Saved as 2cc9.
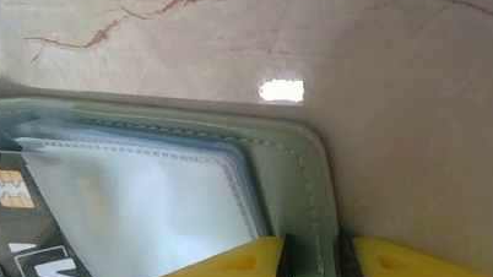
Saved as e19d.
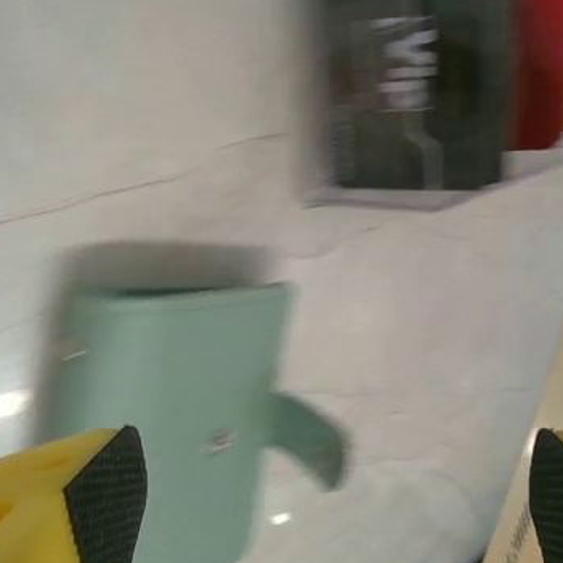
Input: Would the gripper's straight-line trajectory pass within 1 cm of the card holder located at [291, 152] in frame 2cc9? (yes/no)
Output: No
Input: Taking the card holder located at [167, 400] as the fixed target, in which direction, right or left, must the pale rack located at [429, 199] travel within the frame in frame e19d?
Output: Left
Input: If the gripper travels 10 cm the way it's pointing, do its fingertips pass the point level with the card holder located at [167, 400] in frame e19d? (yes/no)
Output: Yes
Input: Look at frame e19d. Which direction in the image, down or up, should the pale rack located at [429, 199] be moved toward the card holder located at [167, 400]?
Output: Down
